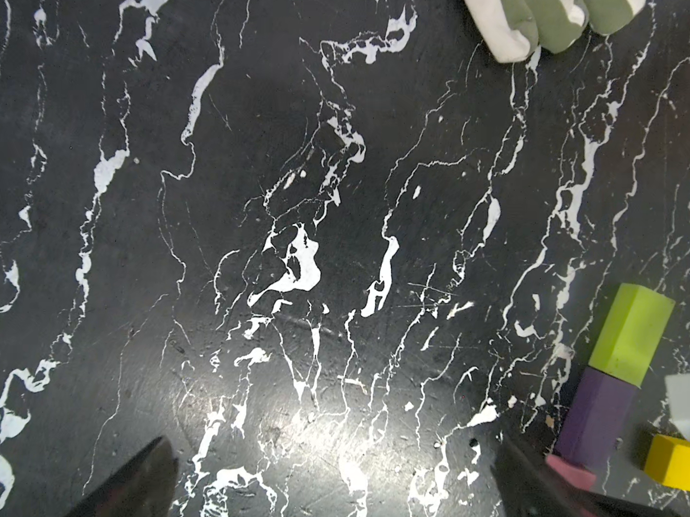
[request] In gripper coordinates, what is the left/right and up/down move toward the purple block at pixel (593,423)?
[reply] 6.8in to the right and 3.9in down
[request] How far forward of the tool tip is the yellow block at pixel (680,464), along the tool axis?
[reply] 3.5in
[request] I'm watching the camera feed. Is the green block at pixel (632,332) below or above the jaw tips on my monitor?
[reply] above
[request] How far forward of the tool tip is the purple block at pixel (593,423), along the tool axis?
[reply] 3.7in
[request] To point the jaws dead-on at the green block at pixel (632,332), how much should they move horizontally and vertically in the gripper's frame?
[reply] 7.8in to the right and 1.8in down
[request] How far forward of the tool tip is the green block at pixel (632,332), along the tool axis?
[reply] 4.6in
